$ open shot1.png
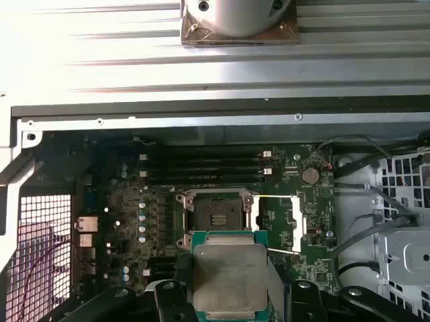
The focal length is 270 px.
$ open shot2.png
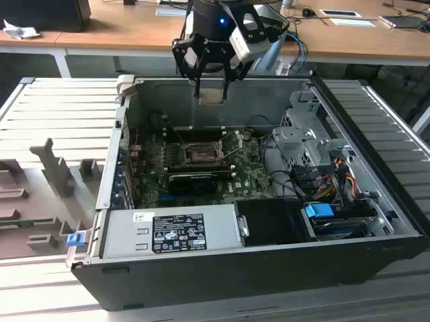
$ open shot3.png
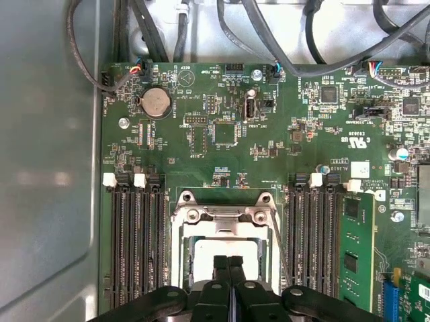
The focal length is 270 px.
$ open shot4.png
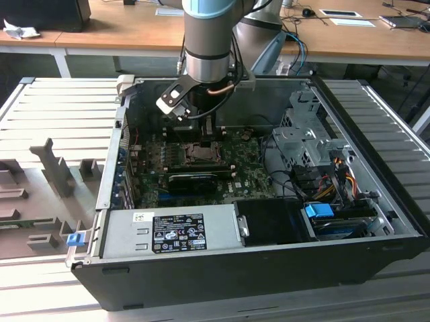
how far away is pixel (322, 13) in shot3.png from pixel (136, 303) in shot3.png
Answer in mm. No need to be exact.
225
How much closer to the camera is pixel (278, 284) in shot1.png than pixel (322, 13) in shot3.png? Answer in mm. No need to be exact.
75
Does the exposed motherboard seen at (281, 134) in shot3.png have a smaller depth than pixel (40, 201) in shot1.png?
Yes.
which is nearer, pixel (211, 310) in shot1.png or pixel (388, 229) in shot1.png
pixel (211, 310) in shot1.png
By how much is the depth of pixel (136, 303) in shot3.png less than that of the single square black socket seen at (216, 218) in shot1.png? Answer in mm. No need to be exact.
226
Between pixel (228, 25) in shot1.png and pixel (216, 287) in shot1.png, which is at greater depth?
pixel (228, 25) in shot1.png
